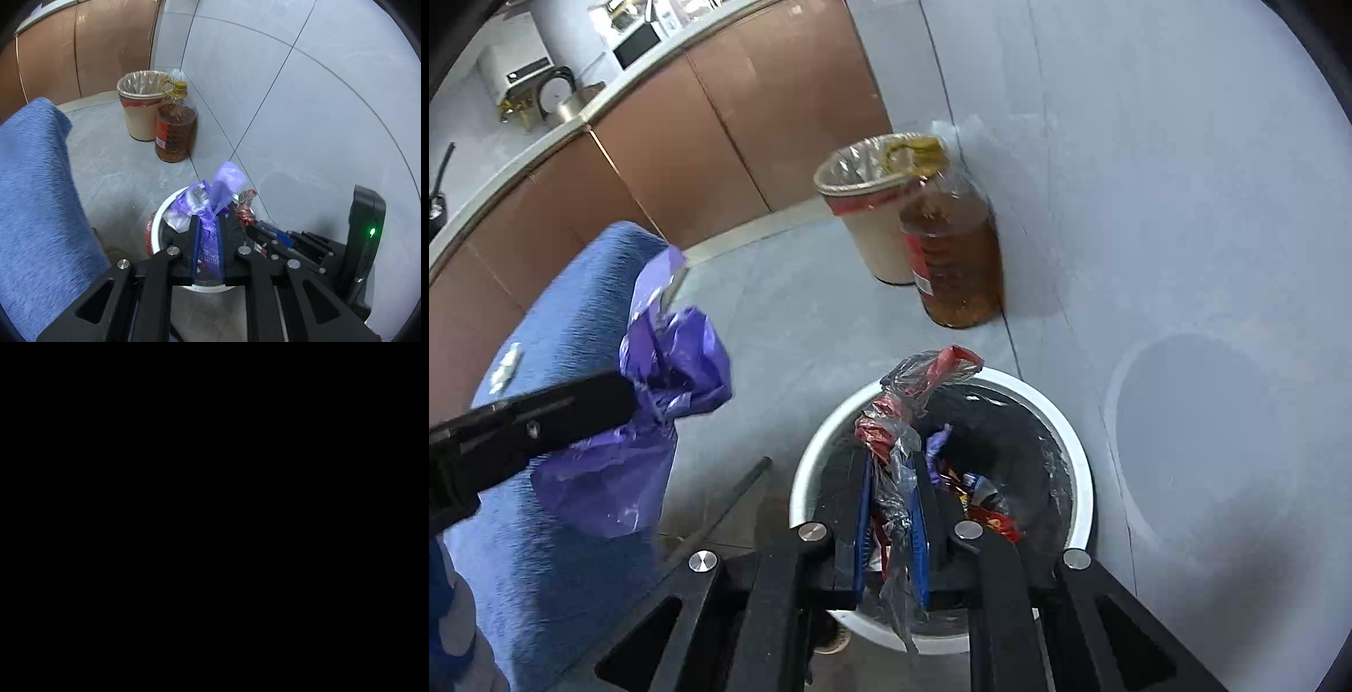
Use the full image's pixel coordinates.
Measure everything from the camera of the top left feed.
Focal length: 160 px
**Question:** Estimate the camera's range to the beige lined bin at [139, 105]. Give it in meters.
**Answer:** 0.539

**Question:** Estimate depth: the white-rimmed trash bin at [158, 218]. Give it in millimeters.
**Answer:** 313

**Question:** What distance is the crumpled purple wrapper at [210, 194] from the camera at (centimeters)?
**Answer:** 13.2

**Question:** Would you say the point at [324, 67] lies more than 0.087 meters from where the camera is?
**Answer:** Yep.

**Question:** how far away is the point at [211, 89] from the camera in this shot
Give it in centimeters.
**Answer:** 46.8

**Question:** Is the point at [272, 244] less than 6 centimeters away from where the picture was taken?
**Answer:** Nope.

